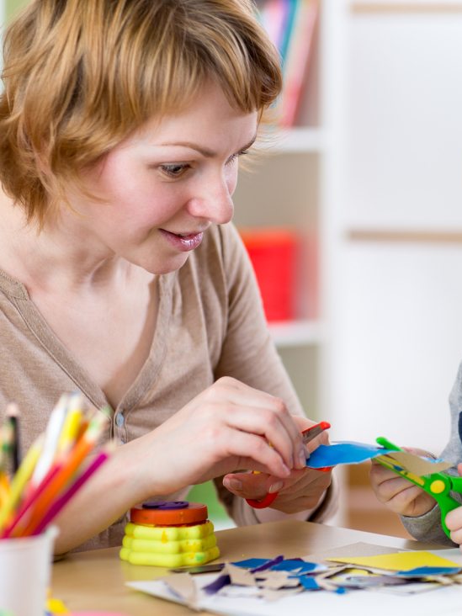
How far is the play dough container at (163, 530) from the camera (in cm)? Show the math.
Opposite edges: (120, 551), (219, 551)
True size parallel to the image plane ~ 5.9 cm
Size in the image = 219 - 120 = 99 px
Focal length ~ 2120 px
Distance = focal length * true size / size in the image = 2120 * 5.9 / 99 = 126.3 cm
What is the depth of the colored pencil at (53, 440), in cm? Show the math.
Opposite edges: (63, 395), (39, 484)
True size parallel to the image plane ~ 4.7 cm
Size in the image = sqrt((63 - 39)**2 + (484 - 395)**2) = 92 px
Distance = focal length * true size / size in the image = 2120 * 4.7 / 92 = 108.3 cm
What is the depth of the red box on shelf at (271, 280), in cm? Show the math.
Opposite edges: (262, 229), (290, 321)
True size parallel to the image plane ~ 12.1 cm
Size in the image = sqrt((290 - 262)**2 + (321 - 229)**2) = 96 px
Distance = focal length * true size / size in the image = 2120 * 12.1 / 96 = 267.2 cm
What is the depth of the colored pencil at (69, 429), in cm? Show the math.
Opposite edges: (76, 393), (64, 456)
True size parallel to the image plane ~ 3.2 cm
Size in the image = sqrt((76 - 64)**2 + (456 - 393)**2) = 64 px
Distance = focal length * true size / size in the image = 2120 * 3.2 / 64 = 106.0 cm
